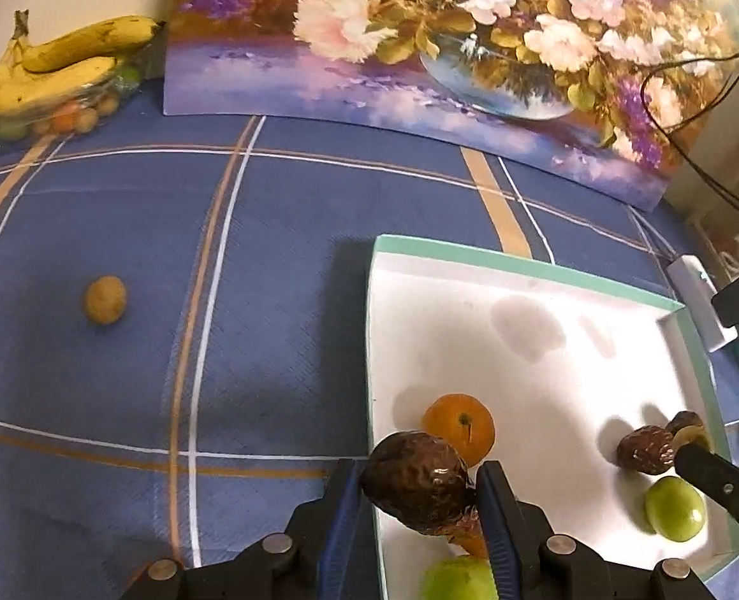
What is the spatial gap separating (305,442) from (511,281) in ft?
0.549

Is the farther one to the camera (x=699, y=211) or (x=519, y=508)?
(x=699, y=211)

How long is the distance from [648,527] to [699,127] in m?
0.470

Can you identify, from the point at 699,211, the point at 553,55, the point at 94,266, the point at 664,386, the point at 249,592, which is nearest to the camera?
the point at 249,592

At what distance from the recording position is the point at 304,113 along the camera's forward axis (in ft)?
1.084

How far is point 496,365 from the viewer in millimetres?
221

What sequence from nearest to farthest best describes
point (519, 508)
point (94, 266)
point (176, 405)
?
point (519, 508), point (176, 405), point (94, 266)

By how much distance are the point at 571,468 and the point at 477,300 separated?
121 mm

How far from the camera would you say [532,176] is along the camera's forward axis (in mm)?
373

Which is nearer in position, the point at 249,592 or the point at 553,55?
the point at 249,592

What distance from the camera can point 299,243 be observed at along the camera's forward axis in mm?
241

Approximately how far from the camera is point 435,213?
28.6 centimetres

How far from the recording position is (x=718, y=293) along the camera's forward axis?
303 mm

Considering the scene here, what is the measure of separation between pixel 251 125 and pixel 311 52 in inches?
3.24

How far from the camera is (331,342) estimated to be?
209 millimetres

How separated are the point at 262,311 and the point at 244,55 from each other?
0.242m

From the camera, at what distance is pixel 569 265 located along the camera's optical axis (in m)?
0.294

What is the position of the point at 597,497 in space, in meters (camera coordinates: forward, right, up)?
(0.184, 0.137, -0.115)

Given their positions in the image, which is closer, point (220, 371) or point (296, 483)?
point (296, 483)

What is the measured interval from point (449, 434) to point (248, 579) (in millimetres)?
120

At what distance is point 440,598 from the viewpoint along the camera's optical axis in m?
0.119

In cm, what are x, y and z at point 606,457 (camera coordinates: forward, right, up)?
(20.1, 15.1, -9.6)

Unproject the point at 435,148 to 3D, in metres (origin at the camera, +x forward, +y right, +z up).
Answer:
(0.350, 0.058, 0.146)
